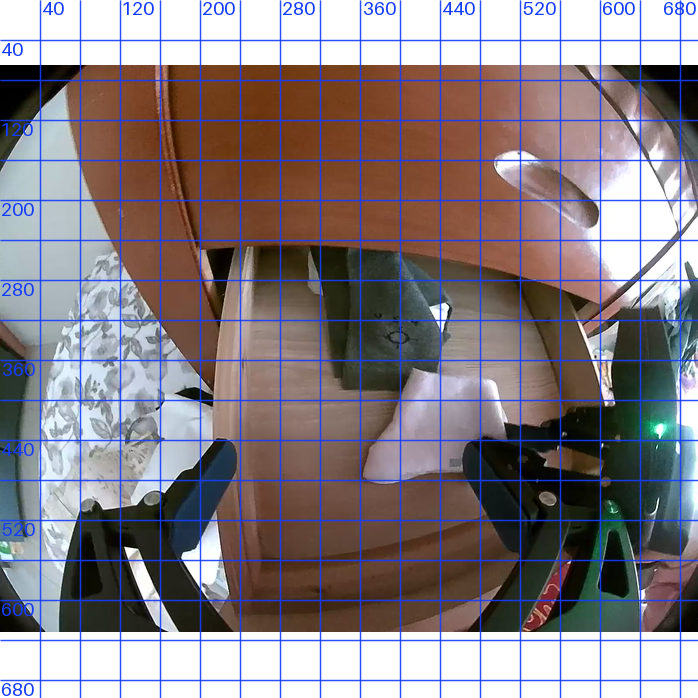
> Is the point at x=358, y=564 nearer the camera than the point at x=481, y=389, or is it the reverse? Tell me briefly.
Should be the point at x=358, y=564.
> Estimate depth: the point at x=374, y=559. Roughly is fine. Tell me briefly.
Depth: 14 centimetres.
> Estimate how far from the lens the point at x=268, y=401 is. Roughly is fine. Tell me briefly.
Roughly 18 centimetres.
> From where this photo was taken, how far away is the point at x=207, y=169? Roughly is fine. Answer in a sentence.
The camera is 7 centimetres from the point at x=207, y=169.
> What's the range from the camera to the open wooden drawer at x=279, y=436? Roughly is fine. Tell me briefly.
18 centimetres.
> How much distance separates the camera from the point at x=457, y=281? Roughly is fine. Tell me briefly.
28 centimetres from the camera.
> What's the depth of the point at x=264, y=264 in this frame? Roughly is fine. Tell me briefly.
Looks like 23 centimetres.
